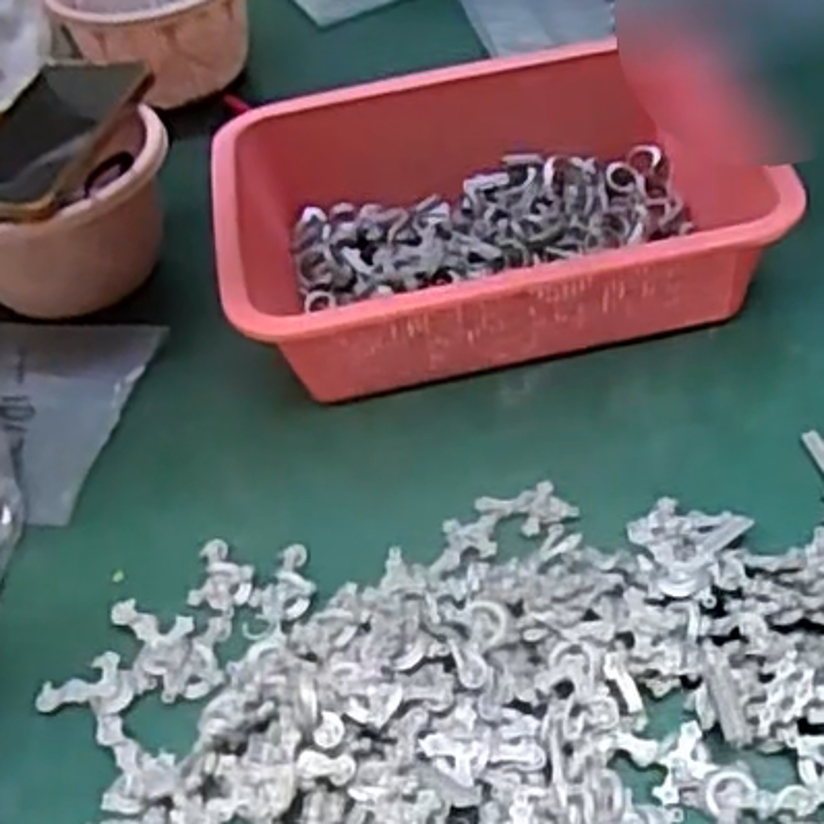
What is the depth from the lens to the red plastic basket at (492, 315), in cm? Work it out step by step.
Edge pixels: (216, 289), (795, 169)
True size parallel to the image plane: about 34.5 cm
Size in the image = sqrt((795 - 216)^2 + (289 - 169)^2) = 591 px
Focal length: about 1250 px
Distance from the camera = focal length * true size / size in the image = 1250 * 34.5 / 591 = 73.0 cm
